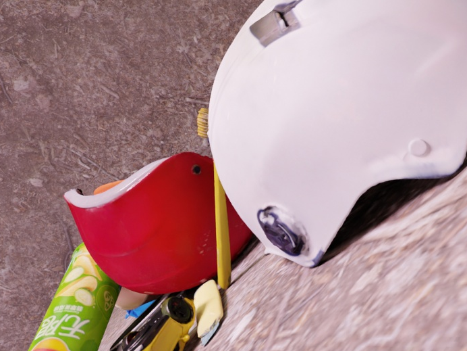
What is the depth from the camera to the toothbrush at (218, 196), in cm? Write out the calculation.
Edges: (204, 107), (227, 287)
Physical size parallel to the image plane ~ 15.4 cm
Apparent size = sqrt((227 - 204)**2 + (287 - 107)**2) = 181 px
Focal length ~ 620 px
Distance = focal length * physical size / apparent size = 620 * 15.4 / 181 = 52.8 cm
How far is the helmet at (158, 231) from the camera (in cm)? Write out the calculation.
Edges: (94, 260), (228, 202)
Physical size parallel to the image plane ~ 16.7 cm
Apparent size = sqrt((228 - 94)**2 + (260 - 202)**2) = 146 px
Distance = focal length * physical size / apparent size = 620 * 16.7 / 146 = 70.9 cm
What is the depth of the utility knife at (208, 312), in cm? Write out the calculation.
Edges: (202, 284), (209, 341)
Physical size parallel to the image plane ~ 4.9 cm
Apparent size = sqrt((209 - 202)**2 + (341 - 284)**2) = 57 px
Distance = focal length * physical size / apparent size = 620 * 4.9 / 57 = 53.3 cm
